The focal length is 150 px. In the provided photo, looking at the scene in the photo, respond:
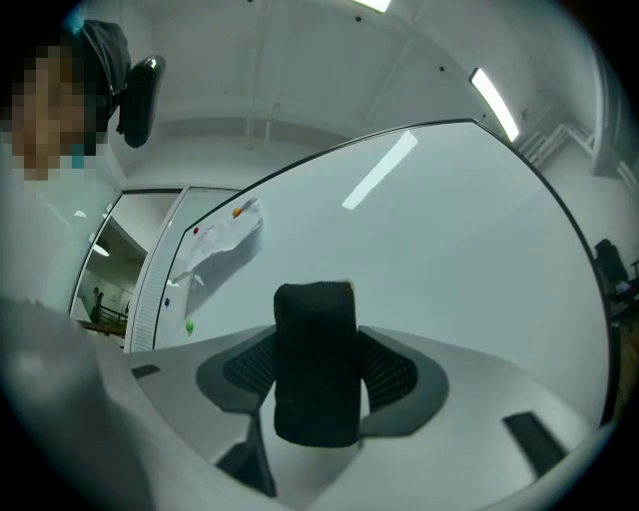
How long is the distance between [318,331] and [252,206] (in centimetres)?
38.0

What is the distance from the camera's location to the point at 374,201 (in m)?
0.224

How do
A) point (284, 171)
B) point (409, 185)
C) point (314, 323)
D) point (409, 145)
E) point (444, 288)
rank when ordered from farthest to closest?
point (284, 171) > point (409, 145) > point (409, 185) > point (444, 288) > point (314, 323)

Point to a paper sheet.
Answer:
(216, 244)

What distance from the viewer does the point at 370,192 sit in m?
0.236

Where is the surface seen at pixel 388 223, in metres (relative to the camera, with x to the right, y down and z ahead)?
(0.099, -0.043, 0.198)

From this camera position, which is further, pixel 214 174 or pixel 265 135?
pixel 265 135

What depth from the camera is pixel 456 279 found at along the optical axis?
0.132 metres

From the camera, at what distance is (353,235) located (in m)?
0.213

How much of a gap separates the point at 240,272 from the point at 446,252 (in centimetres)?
34.3

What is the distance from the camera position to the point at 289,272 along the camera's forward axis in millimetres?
232

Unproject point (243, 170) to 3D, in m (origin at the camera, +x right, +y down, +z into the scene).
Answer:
(-0.777, -0.859, 1.336)

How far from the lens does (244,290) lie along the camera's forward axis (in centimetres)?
25.6

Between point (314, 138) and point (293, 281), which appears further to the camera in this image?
point (314, 138)

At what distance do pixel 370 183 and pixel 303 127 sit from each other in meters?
1.995

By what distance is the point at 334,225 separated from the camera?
236 mm

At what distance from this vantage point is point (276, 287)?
0.753ft

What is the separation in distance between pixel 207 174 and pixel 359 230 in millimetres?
1683

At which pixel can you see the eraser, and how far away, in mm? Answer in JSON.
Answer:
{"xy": [315, 363], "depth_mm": 83}
